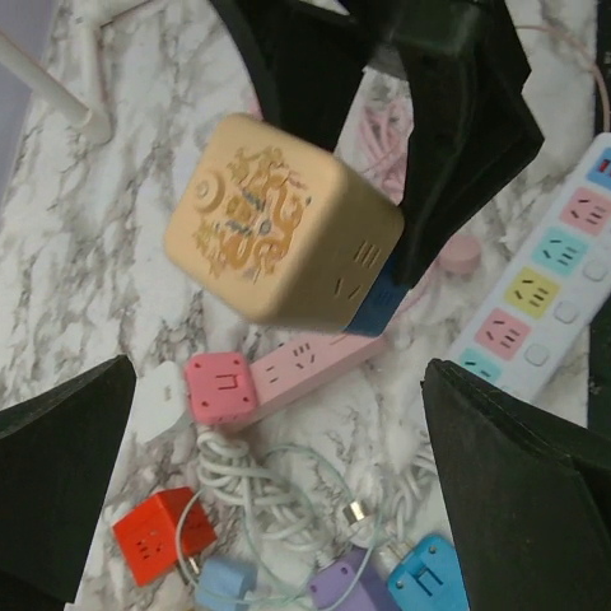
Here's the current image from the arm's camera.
Q: Do you think the pink plug located at (219, 381) is too wide for the gripper fingers if they open to 5 in? (Y/N)
A: N
Q: The pink power strip located at (313, 359) is where the pink plug located at (219, 381) has to end up. Which way does it move, left or right?
A: right
Q: I'm curious, is the beige square plug located at (276, 225) narrower than 1.3 in? (Y/N)
A: N
Q: From the pink plug located at (219, 381), in which camera directions and by how much does the beige square plug located at (276, 225) lie? Left/right, up/down, forward/back please. [inches]
A: right by 2.6 in; up by 3.4 in; back by 11.6 in
Q: Moving the beige square plug located at (276, 225) so it sits at the pink power strip located at (313, 359): farther from the camera, or closer to the camera?
A: farther
Q: From the pink power strip located at (313, 359), is the beige square plug located at (276, 225) down or up in the frame?
A: up
